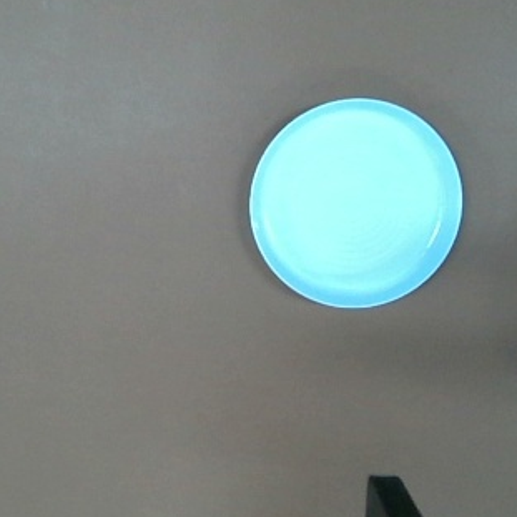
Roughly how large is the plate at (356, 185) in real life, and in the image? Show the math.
Physical span ≈ 18.6 cm
Edge pixels: (250, 202), (461, 202)
Span in pixels = 461 - 250 = 211 px
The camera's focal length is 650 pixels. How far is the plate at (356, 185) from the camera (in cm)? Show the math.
Depth = focal length × physical span / span in pixels = 650 × 18.6 / 211 = 57.3 cm
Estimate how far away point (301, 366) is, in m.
0.620
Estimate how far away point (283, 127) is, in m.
0.585
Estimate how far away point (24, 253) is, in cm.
62.8
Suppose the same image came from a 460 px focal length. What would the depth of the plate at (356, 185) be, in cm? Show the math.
Depth = focal length × physical span / span in pixels = 460 × 18.6 / 211 = 40.5 cm
